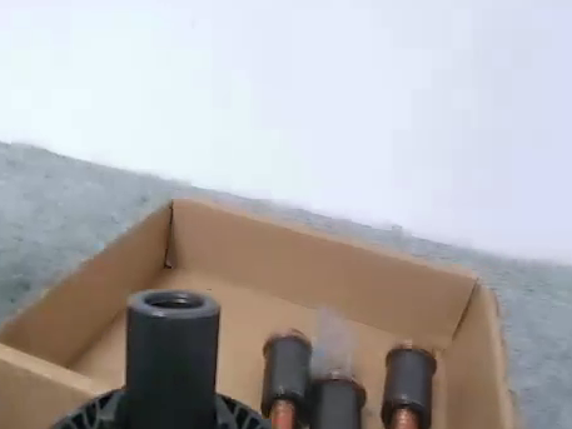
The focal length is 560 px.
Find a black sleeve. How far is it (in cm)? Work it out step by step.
Pixel: (169, 365)
Edges: (125, 384), (214, 388)
Apparent size = sqrt((214 - 125)^2 + (388 - 384)^2) = 89 px
Real size ≈ 1.8 cm
Depth = focal length * real size / apparent size = 560 * 1.8 / 89 = 11.3 cm
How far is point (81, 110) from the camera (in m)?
0.454
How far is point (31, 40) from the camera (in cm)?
44.1
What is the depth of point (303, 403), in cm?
20.4
